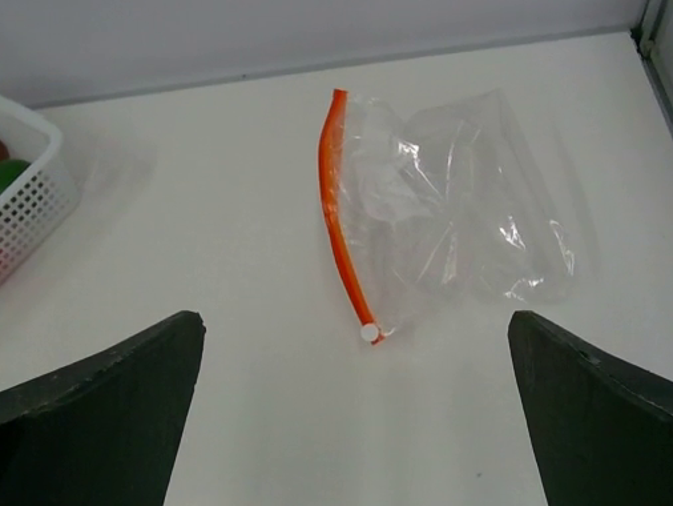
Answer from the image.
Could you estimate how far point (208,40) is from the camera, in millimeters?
727 mm
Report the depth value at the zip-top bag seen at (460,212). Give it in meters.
0.563 m
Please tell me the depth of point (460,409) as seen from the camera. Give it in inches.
18.0 in
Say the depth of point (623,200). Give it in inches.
20.8 in
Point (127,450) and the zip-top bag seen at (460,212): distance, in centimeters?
49.7 cm
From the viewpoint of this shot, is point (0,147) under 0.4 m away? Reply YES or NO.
NO
